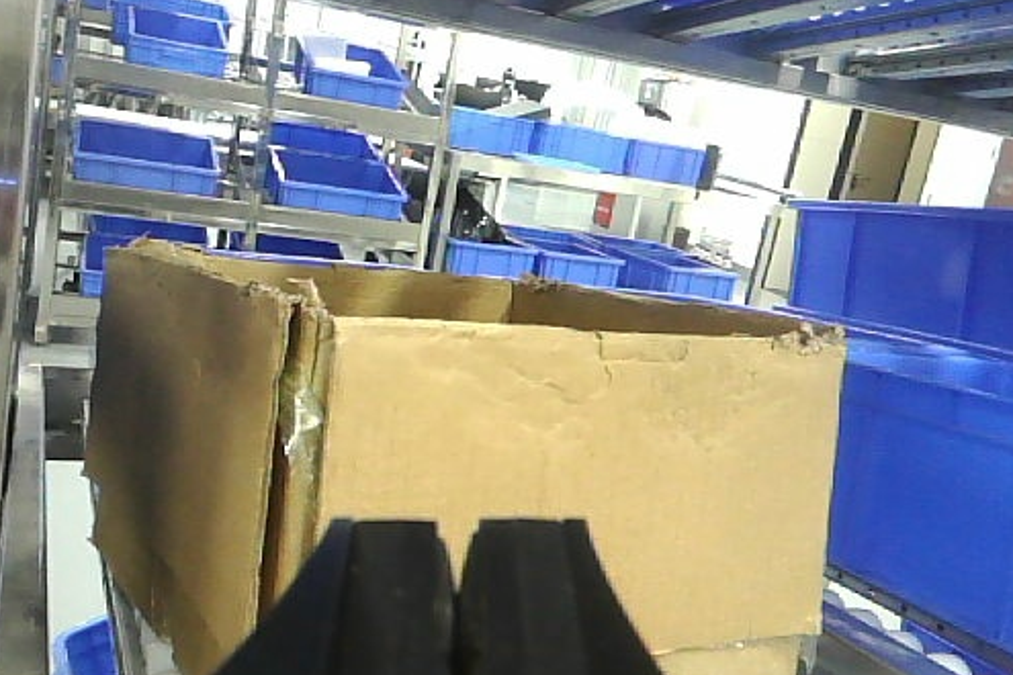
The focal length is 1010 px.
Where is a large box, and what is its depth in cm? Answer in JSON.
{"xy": [565, 442], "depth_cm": 43.8}
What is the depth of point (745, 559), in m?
0.507
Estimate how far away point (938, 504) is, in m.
0.738
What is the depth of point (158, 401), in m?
0.496
